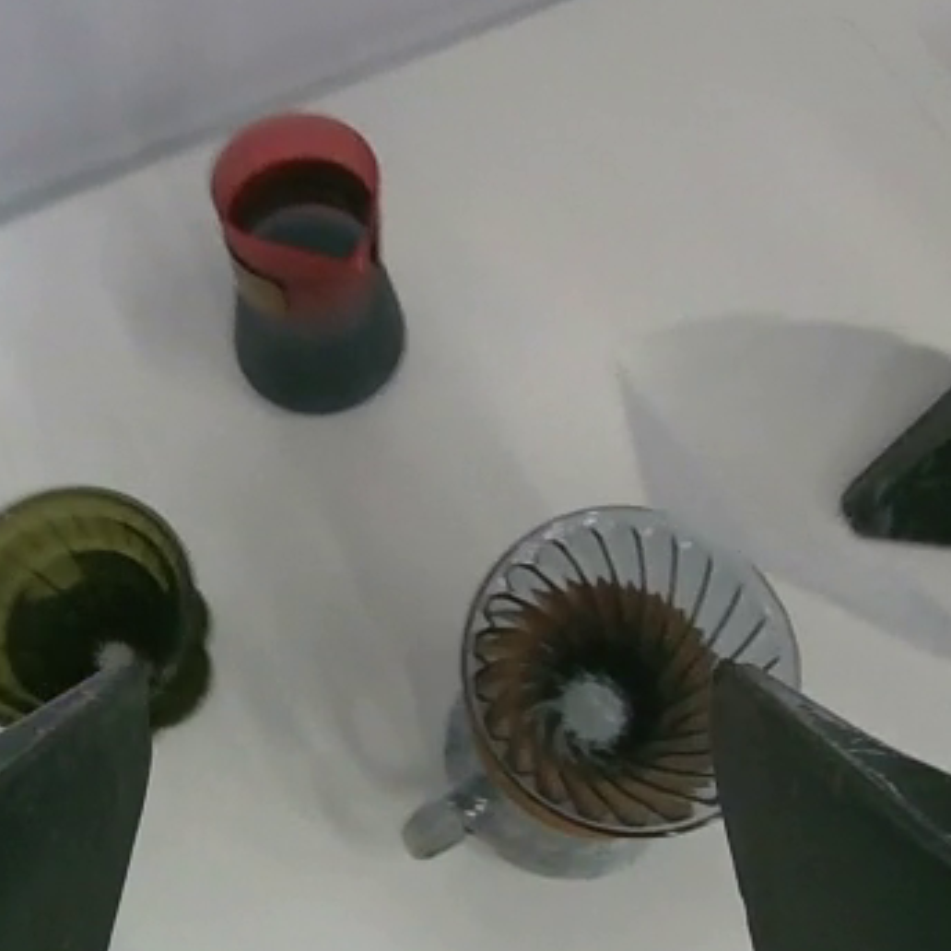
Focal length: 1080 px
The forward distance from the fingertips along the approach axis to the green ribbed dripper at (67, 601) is 21 centimeters.
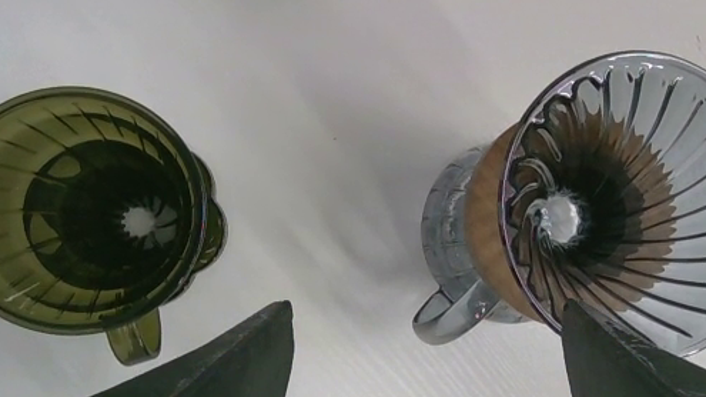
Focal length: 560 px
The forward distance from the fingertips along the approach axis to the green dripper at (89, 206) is 12 centimeters.
